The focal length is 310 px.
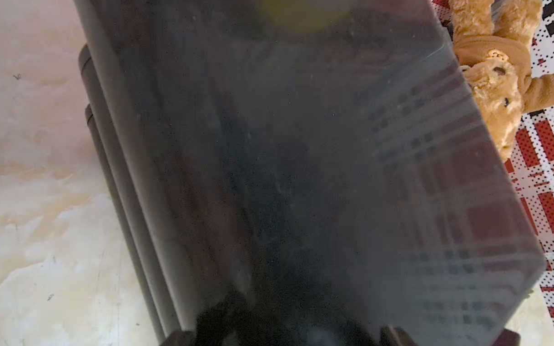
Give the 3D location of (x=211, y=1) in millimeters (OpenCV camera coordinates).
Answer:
(-25, -61, 116)

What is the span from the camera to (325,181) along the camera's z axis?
0.12 metres

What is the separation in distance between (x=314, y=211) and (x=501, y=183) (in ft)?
0.48

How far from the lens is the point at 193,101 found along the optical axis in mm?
99

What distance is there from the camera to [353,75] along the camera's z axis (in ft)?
0.46

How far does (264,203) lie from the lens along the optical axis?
97mm

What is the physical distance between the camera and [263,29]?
0.405 feet

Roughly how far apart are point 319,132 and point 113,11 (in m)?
0.08

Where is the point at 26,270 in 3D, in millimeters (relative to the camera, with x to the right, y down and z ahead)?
(-165, 60, 205)

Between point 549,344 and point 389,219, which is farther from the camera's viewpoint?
point 549,344

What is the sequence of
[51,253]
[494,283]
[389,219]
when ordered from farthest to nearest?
[51,253], [494,283], [389,219]

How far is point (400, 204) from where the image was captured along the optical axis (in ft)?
0.43

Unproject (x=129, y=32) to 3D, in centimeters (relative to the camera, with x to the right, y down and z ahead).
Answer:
(-4.9, -4.4, 10.4)

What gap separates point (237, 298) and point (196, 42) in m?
0.08

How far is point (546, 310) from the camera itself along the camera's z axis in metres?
0.49

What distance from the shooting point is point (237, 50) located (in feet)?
0.38

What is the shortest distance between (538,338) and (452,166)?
19.26 inches

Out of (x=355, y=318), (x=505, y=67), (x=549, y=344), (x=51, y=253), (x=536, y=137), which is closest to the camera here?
(x=355, y=318)

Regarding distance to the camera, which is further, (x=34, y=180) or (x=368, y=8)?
(x=34, y=180)

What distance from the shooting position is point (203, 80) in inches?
4.06

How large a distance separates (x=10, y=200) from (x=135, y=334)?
12.2 centimetres

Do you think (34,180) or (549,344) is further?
(549,344)

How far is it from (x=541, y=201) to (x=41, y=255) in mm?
729
